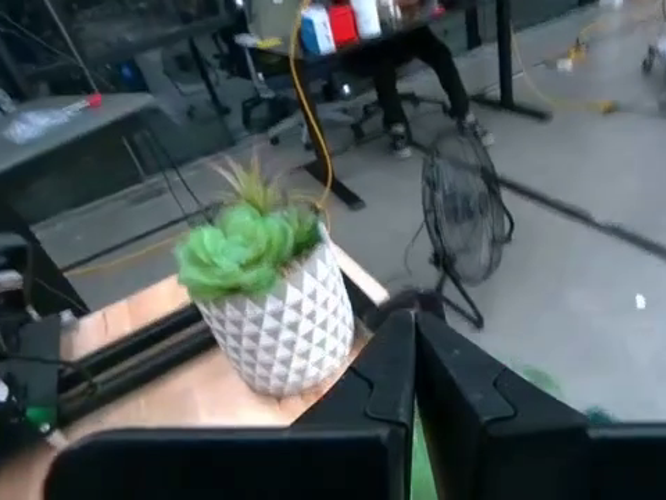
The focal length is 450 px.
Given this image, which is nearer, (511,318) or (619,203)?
(511,318)

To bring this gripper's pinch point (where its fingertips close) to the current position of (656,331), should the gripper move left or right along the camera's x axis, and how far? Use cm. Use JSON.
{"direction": "right", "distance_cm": 103.3}

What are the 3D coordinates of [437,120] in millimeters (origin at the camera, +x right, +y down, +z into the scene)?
(748, -920, 3151)

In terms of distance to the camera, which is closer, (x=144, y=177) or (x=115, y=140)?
(x=115, y=140)

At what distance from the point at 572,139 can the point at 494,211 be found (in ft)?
4.009

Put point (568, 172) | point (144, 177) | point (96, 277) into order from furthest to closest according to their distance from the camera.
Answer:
point (144, 177) > point (96, 277) > point (568, 172)

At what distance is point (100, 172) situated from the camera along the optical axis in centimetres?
355.8

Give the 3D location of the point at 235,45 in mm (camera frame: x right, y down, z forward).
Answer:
(-759, -1608, 3631)

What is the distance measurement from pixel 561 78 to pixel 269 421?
144.73 inches

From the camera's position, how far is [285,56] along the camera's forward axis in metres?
2.285

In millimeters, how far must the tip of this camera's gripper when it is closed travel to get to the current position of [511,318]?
1602

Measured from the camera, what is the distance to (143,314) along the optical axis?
1.965 ft

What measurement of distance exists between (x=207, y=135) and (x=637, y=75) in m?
3.380

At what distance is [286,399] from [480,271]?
1356 millimetres

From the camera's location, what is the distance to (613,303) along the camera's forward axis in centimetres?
150.1

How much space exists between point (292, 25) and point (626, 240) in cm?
237.2

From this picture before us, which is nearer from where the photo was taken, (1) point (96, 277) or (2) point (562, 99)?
(1) point (96, 277)

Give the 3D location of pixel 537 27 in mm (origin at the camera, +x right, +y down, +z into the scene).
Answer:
(2093, -2280, 4418)

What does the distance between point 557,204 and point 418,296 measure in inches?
74.10

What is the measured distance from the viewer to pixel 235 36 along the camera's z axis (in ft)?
10.799

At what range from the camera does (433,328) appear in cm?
9.1

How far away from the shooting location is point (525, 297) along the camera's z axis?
162.8 cm

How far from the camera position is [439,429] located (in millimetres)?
79

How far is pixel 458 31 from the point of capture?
166.77 inches

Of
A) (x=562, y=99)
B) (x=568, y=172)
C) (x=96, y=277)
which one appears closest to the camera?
(x=568, y=172)

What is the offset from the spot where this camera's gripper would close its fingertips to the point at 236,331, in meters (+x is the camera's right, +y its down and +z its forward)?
(-0.100, 0.048, 0.276)

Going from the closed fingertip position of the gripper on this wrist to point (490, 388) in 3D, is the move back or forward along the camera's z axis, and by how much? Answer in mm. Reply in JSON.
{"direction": "back", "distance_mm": 42}
